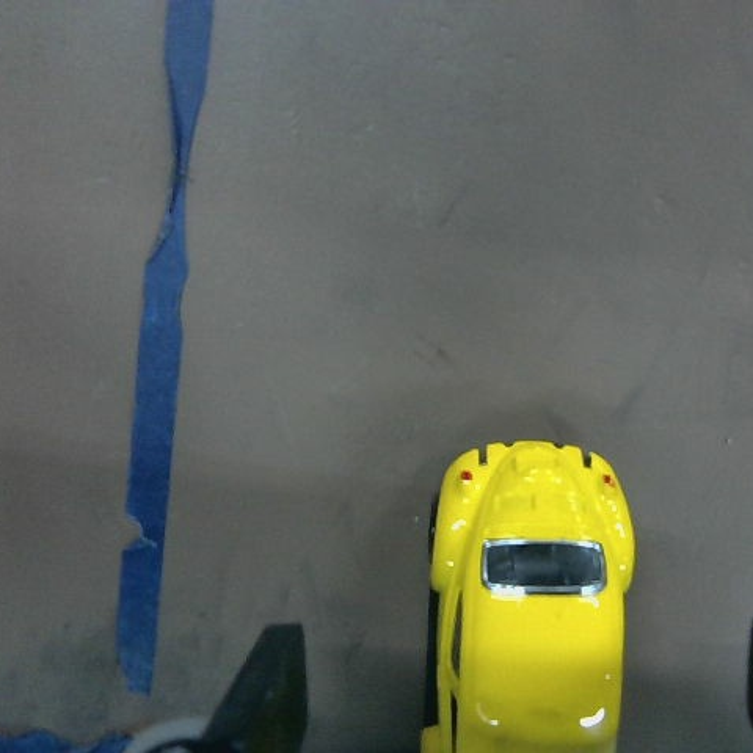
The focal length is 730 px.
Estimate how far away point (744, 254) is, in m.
0.18
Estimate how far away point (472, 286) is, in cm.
17.7
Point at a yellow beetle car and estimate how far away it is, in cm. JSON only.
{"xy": [534, 552], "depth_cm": 15.2}
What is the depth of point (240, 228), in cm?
17.2
